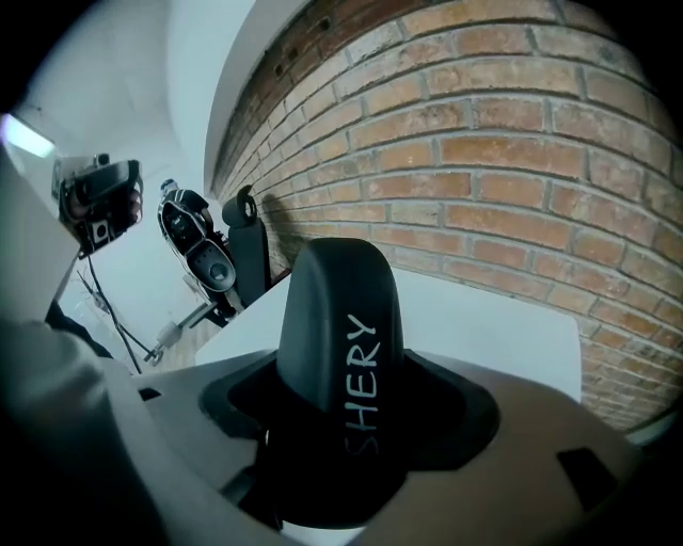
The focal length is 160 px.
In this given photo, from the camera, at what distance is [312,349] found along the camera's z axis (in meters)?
0.080

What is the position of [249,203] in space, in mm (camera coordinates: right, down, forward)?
(-456, -339, 691)

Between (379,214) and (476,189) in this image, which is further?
(379,214)

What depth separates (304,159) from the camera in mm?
426

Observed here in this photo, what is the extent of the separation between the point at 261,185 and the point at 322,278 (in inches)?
33.36

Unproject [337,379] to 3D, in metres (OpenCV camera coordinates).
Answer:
(-0.002, 0.052, 0.070)

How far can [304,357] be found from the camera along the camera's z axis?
3.16 inches

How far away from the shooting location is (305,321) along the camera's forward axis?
0.090m

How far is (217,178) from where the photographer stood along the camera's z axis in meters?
1.241

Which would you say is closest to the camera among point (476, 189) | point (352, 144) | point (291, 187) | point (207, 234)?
point (476, 189)

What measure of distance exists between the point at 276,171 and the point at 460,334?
76.8 centimetres

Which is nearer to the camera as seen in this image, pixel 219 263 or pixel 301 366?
pixel 301 366

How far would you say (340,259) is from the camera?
0.104 meters

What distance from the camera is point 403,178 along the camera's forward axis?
28.7 cm

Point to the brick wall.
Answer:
[513, 160]

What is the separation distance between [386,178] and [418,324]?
312mm

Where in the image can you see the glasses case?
(335,319)

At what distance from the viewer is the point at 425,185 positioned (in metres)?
0.267

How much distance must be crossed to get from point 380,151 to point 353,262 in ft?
1.006
